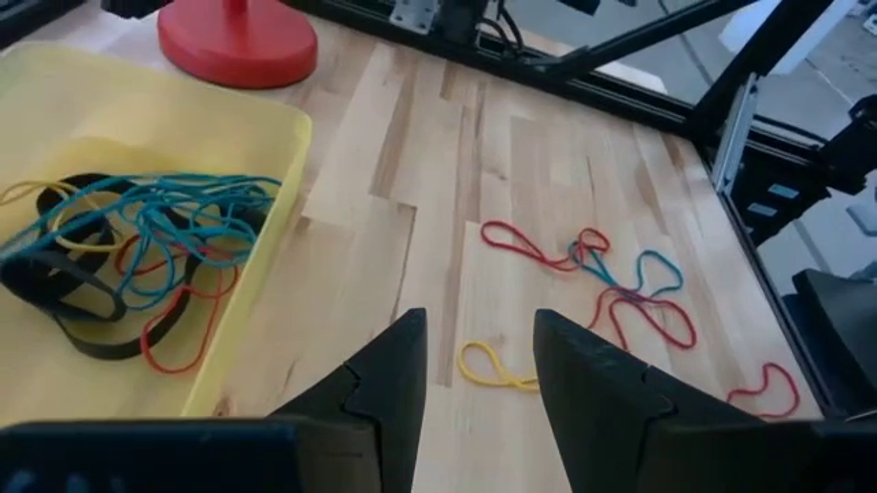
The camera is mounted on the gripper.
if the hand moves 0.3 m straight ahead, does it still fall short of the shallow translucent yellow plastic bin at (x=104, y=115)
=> No.
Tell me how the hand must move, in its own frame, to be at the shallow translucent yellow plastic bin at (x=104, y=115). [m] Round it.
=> 0.26 m to the left, 0.04 m up, 0.24 m forward.
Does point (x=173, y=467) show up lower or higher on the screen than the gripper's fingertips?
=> Lower.
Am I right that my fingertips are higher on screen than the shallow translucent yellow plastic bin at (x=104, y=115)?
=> No.
